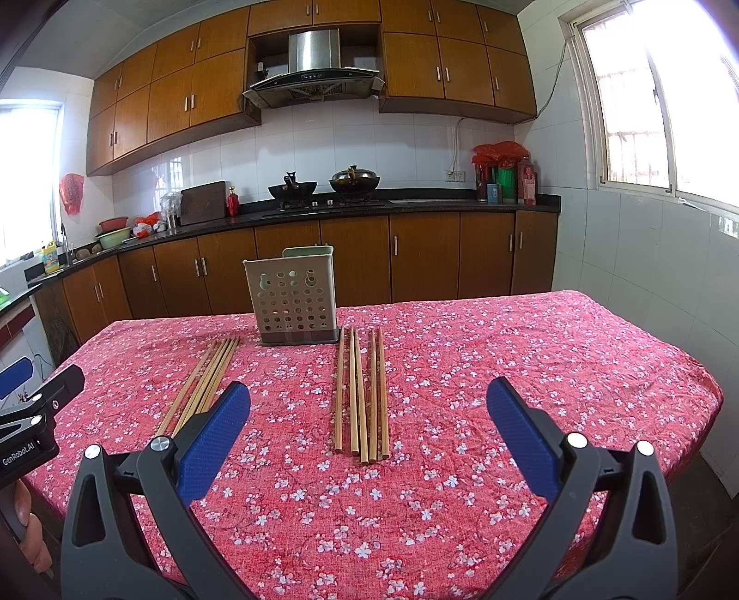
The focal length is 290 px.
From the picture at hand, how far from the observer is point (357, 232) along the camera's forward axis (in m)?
1.565

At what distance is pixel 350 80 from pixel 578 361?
1.857 m

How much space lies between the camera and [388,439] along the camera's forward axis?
10.14 inches

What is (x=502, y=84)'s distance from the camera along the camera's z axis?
1431 mm

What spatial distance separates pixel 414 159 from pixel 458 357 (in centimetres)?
195.9

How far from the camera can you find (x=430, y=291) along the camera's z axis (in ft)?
5.661

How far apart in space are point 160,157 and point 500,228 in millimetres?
2750

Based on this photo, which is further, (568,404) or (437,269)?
(437,269)

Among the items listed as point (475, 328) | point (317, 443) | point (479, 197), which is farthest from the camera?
point (479, 197)

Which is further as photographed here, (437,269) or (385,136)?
(385,136)

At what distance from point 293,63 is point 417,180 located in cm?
127.8

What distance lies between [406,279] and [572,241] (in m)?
1.160

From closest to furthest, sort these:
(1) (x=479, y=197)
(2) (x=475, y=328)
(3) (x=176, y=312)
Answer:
(2) (x=475, y=328), (3) (x=176, y=312), (1) (x=479, y=197)

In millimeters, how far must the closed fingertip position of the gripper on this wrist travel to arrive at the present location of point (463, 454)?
178

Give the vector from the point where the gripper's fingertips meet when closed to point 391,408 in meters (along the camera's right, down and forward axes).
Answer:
(0.024, 0.086, 0.176)

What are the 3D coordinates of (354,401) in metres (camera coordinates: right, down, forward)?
(-0.017, 0.117, 0.314)

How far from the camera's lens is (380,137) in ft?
6.225

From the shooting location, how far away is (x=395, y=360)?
0.400 meters

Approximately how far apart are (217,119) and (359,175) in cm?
107.0

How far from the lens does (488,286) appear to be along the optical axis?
174.3 cm

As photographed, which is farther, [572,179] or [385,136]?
[385,136]

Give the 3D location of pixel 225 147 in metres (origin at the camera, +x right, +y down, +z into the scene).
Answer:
(-1.130, -1.203, 1.810)

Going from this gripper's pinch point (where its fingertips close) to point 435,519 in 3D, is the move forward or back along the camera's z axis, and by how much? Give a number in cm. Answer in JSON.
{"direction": "forward", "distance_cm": 4.5}

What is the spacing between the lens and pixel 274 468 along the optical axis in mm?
226

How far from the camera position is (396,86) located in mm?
1440

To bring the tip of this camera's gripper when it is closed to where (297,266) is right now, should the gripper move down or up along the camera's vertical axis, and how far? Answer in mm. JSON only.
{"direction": "up", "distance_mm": 85}

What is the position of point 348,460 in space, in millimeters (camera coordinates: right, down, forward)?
(-19, 152, 239)
